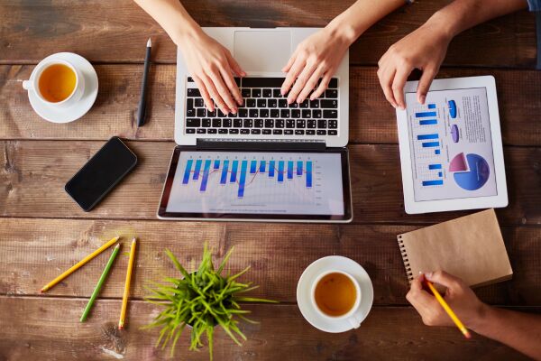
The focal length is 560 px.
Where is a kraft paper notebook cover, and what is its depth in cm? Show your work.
Location: (459, 249)
Endpoints: (400, 248), (506, 251)
Apparent size = √((506 - 400)² + (251 - 248)²) = 106 px
Physical size ≈ 18.8 cm
Distance = focal length × physical size / apparent size = 560 × 18.8 / 106 = 99.3 cm
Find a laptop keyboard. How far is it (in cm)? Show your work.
Location: (265, 112)
Endpoints: (186, 112), (337, 110)
Apparent size = √((337 - 186)² + (112 - 110)²) = 151 px
Physical size ≈ 28.4 cm
Distance = focal length × physical size / apparent size = 560 × 28.4 / 151 = 105.3 cm
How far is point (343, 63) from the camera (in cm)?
107.0
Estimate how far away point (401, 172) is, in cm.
105.2
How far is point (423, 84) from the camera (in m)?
1.03
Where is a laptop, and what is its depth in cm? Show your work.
Location: (261, 142)
Endpoints: (223, 219), (313, 28)
Apparent size = √((313 - 223)² + (219 - 28)²) = 211 px
Physical size ≈ 39.4 cm
Distance = focal length × physical size / apparent size = 560 × 39.4 / 211 = 104.6 cm
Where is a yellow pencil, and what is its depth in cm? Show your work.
Location: (127, 286)
Endpoints: (120, 328), (134, 237)
Apparent size = √((134 - 120)² + (328 - 237)²) = 92 px
Physical size ≈ 16.7 cm
Distance = focal length × physical size / apparent size = 560 × 16.7 / 92 = 101.7 cm
